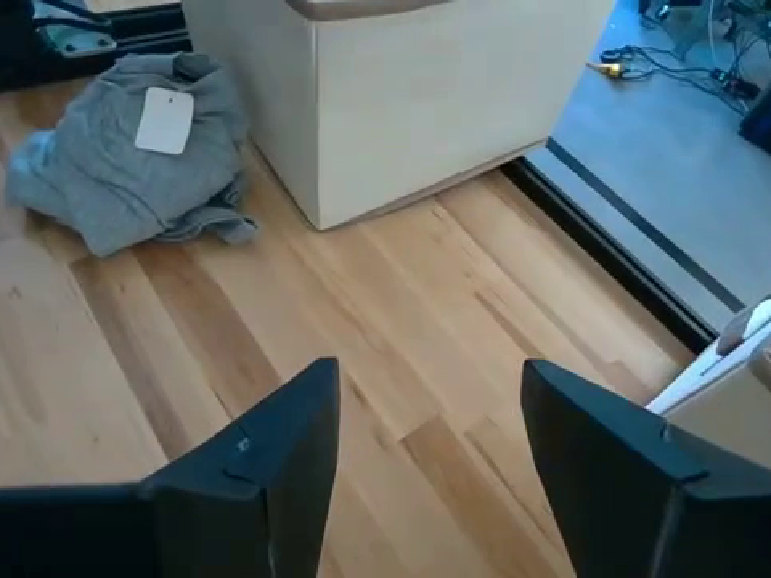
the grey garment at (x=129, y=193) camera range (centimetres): 37.2
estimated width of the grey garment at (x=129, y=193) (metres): 0.171
